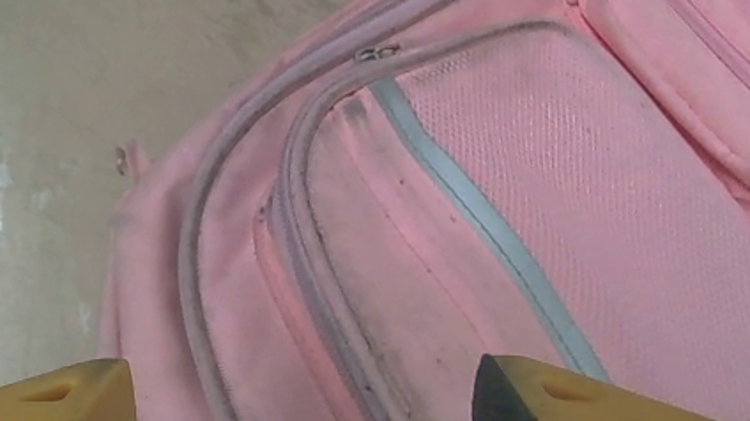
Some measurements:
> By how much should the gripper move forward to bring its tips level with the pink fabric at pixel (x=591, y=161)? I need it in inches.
5.4
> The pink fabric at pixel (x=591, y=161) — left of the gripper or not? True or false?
False.
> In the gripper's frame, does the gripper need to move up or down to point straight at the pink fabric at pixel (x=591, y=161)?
down
